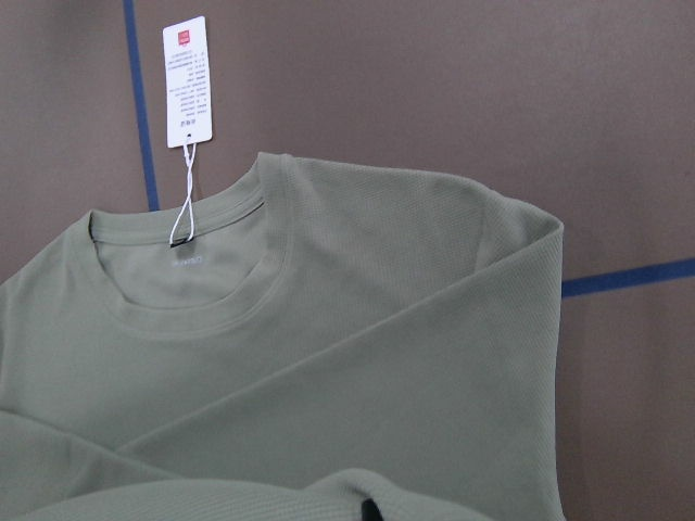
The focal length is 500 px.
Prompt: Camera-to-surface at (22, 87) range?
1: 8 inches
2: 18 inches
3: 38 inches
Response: 2

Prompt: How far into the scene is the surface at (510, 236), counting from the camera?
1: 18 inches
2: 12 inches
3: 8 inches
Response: 2

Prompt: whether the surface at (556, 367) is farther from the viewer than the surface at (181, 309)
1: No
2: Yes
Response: 1

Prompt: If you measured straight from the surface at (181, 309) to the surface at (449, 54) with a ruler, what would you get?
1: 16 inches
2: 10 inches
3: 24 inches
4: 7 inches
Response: 2

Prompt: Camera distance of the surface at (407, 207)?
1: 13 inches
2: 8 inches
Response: 1

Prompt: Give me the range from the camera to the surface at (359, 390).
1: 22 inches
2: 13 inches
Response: 2

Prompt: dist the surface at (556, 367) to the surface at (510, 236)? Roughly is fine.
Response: 3 inches

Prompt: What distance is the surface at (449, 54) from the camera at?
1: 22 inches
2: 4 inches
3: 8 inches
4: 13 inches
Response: 4

